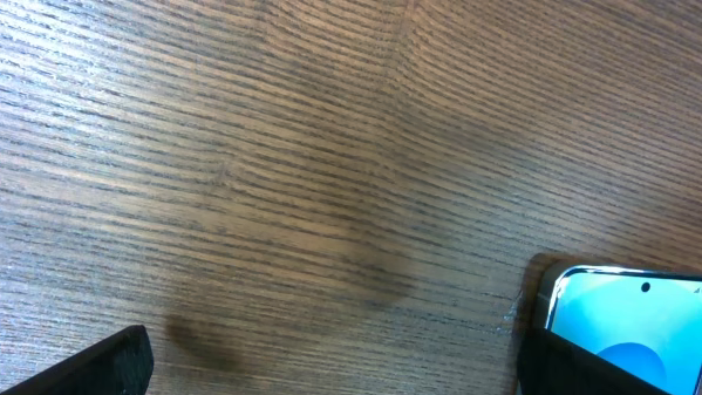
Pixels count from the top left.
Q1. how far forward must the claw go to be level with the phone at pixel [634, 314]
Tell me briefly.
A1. 1.2 inches or so.

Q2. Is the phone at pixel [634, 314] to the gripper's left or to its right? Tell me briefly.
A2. Right, no doubt.

